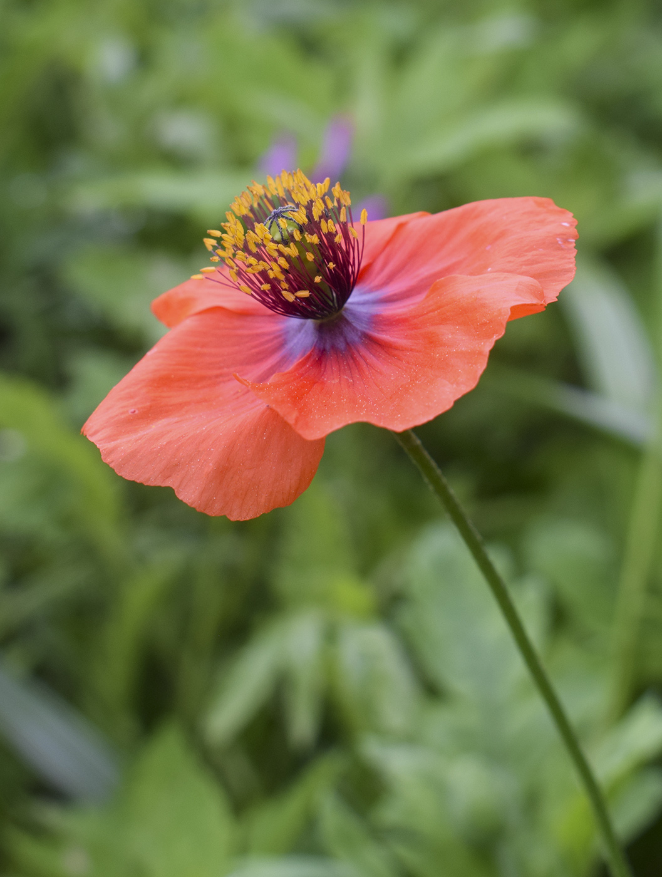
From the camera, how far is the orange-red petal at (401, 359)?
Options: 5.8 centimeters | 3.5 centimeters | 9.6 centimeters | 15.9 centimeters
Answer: 15.9 centimeters
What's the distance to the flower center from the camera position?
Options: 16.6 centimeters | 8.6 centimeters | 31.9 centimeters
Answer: 16.6 centimeters
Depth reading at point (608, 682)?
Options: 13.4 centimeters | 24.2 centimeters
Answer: 24.2 centimeters
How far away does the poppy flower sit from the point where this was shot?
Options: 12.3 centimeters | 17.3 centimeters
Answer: 17.3 centimeters
